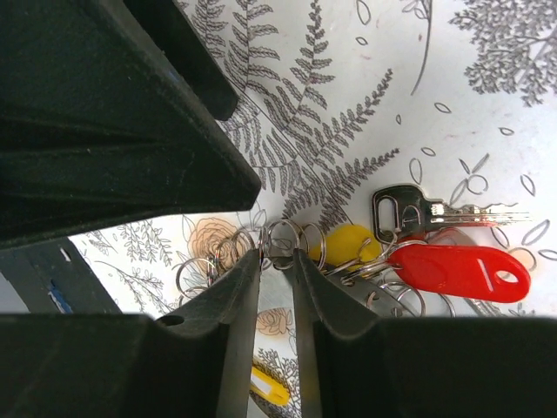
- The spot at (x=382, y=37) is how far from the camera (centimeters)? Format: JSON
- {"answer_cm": 11.9}
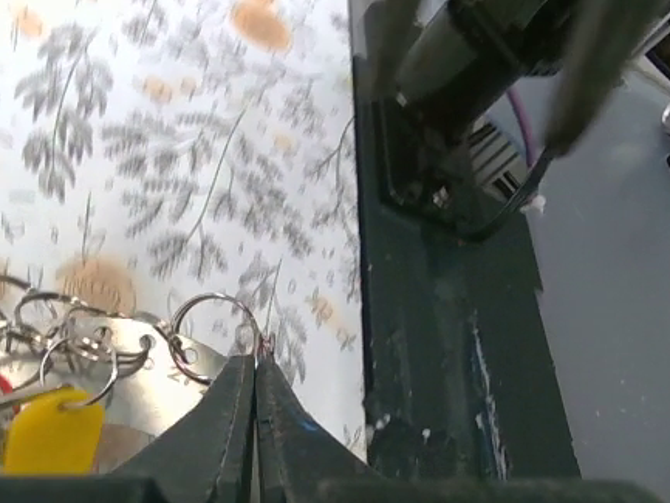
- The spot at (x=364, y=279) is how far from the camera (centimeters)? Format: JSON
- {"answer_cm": 29.7}
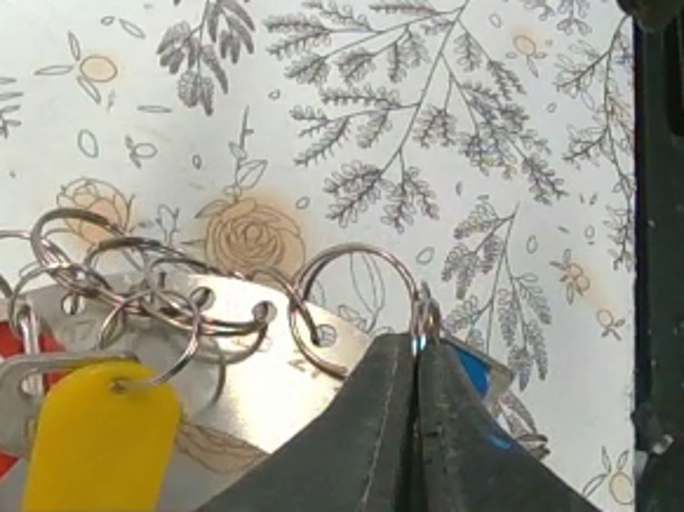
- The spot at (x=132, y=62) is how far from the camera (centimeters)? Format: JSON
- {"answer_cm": 25.7}
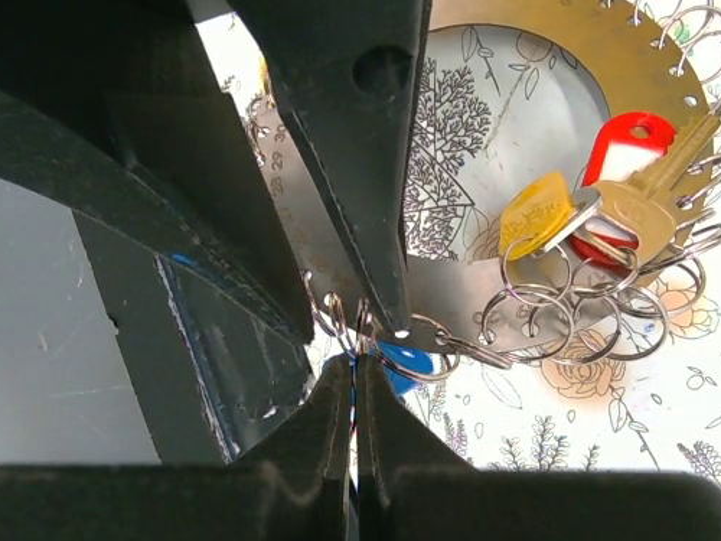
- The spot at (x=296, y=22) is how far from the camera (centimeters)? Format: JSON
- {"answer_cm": 6.3}
